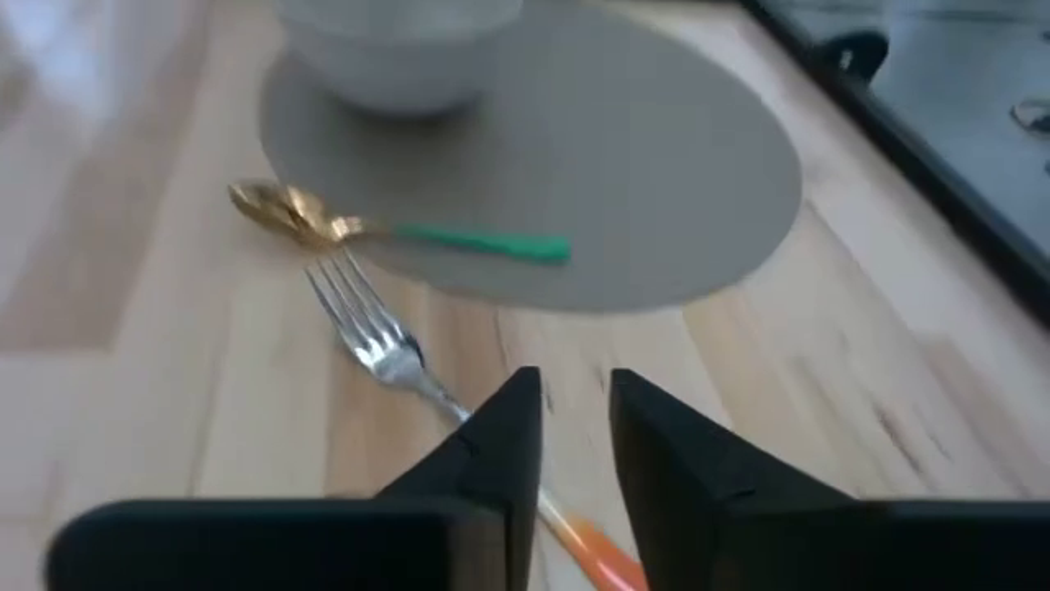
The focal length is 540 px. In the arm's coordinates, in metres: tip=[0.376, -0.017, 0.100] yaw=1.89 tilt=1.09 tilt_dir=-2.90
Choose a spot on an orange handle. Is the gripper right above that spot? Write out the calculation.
Orange handle: at (611, 567)
Spot straight below the gripper: (513, 559)
Error right in the image ≈ 0.036 m
Error up in the image ≈ -0.001 m
Image right, in the arm's axes = (cos(yaw), sin(yaw)) = (cos(1.89), sin(1.89)) = (-0.314, 0.949)
Image up, in the arm's axes = (-sin(yaw), cos(yaw)) = (-0.949, -0.314)
Move = error right * image right + error up * image up = 0.036 * (-0.314, 0.949) + (-0.001) * (-0.949, -0.314) = (-0.010, 0.034) m
Goal = tip + move = (0.376, -0.017) + (-0.010, 0.034) = (0.366, 0.017) m
Distance to move = sqrt((-0.010)^2 + 0.034^2) = 0.035 m
Lined up (within 0.02 m)? 0.035 >= 0.02, so no
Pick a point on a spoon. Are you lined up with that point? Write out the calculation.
Spoon: at (279, 206)
Spot straight below the gripper: (513, 559)
Error right in the image ≈ -0.123 m
Error up in the image ≈ 0.157 m
Image right, in the arm's axes = (cos(yaw), sin(yaw)) = (cos(1.89), sin(1.89)) = (-0.314, 0.949)
Image up, in the arm's axes = (-sin(yaw), cos(yaw)) = (-0.949, -0.314)
Move = error right * image right + error up * image up = -0.123 * (-0.314, 0.949) + 0.157 * (-0.949, -0.314) = (-0.110, -0.166) m
Goal = tip + move = (0.376, -0.017) + (-0.110, -0.166) = (0.266, -0.183) m
Distance to move = sqrt((-0.110)^2 + (-0.166)^2) = 0.199 m
Lined up (within 0.02 m)? 0.199 >= 0.02, so no
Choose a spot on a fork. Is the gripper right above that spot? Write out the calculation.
Fork: at (381, 343)
Spot straight below the gripper: (513, 559)
Error right in the image ≈ -0.062 m
Error up in the image ≈ 0.088 m
Image right, in the arm's axes = (cos(yaw), sin(yaw)) = (cos(1.89), sin(1.89)) = (-0.314, 0.949)
Image up, in the arm's axes = (-sin(yaw), cos(yaw)) = (-0.949, -0.314)
Move = error right * image right + error up * image up = -0.062 * (-0.314, 0.949) + 0.088 * (-0.949, -0.314) = (-0.064, -0.086) m
Goal = tip + move = (0.376, -0.017) + (-0.064, -0.086) = (0.312, -0.103) m
Distance to move = sqrt((-0.064)^2 + (-0.086)^2) = 0.107 m
Lined up (within 0.02 m)? 0.107 >= 0.02, so no
